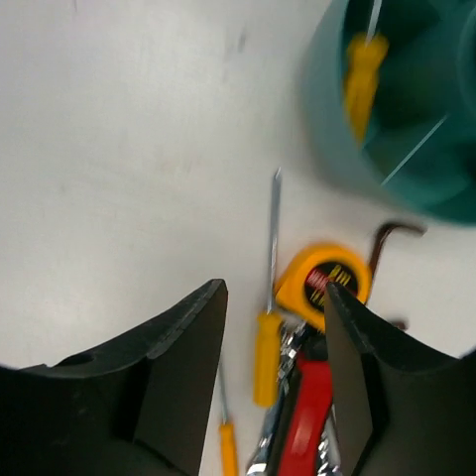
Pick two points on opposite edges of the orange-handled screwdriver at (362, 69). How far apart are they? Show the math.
Actual size ≈ 1.5 cm
Endpoints: (348, 66), (378, 74)
Size in the image = √((378 − 348)² + (74 − 66)²) = 31 px
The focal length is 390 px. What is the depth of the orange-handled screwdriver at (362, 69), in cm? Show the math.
Depth = focal length × actual size ÷ size in the image = 390 × 1.5 ÷ 31 = 18.9 cm
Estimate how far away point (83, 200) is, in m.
0.238
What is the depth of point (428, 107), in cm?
17.8
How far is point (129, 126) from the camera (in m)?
0.236
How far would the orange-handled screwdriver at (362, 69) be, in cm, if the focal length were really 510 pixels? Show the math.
Depth = focal length × actual size ÷ size in the image = 510 × 1.5 ÷ 31 = 24.7 cm
